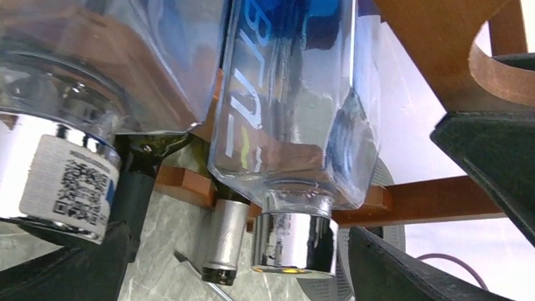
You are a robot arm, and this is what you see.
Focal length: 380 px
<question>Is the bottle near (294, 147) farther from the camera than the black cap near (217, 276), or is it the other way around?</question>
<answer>Depth comparison of the bottle near (294, 147) and the black cap near (217, 276): the farther is the black cap.</answer>
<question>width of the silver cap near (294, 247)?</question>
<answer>The silver cap near (294, 247) measures 3.2 cm across.</answer>
